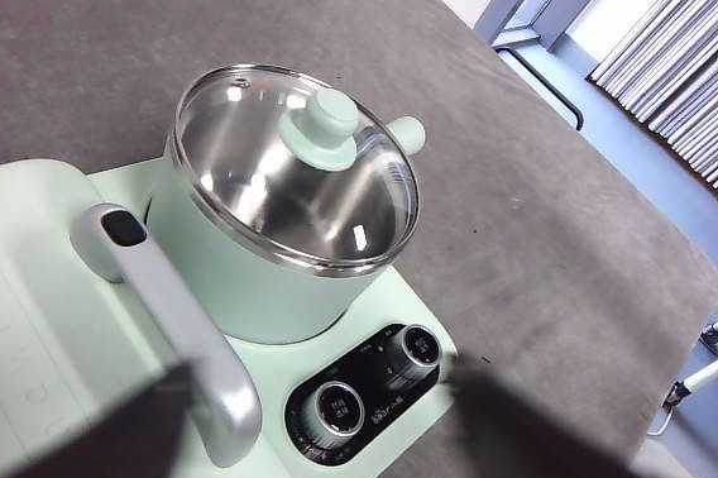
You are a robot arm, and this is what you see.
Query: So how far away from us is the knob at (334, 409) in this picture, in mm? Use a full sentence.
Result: The estimated depth of the knob at (334, 409) from the camera is 330mm.
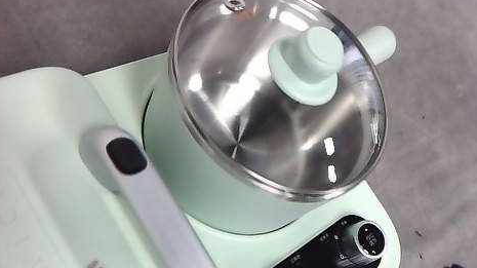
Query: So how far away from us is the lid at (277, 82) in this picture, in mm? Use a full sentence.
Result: The estimated depth of the lid at (277, 82) from the camera is 279mm.
